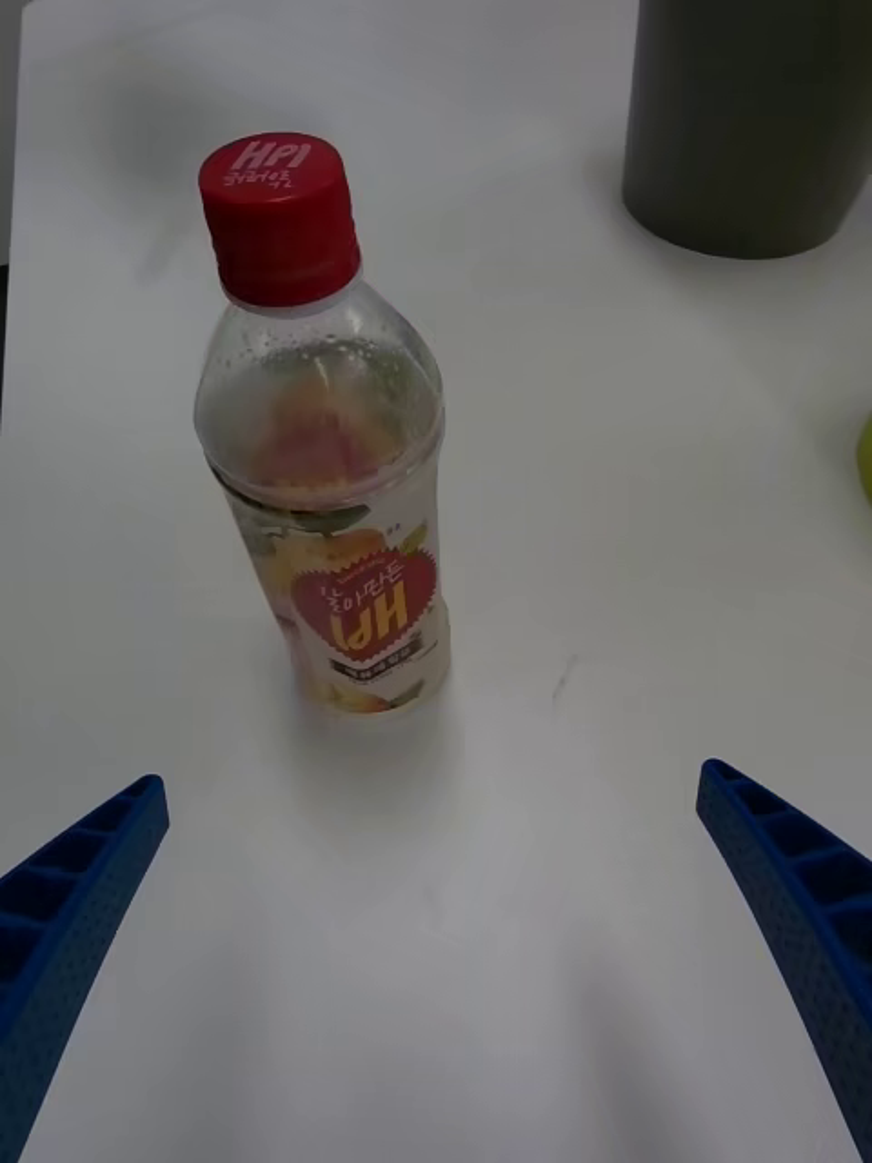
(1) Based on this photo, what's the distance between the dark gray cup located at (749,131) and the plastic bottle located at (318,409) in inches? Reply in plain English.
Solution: Straight line: 15.1 inches.
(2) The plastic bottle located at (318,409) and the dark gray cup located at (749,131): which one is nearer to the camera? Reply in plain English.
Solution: That would be the plastic bottle.
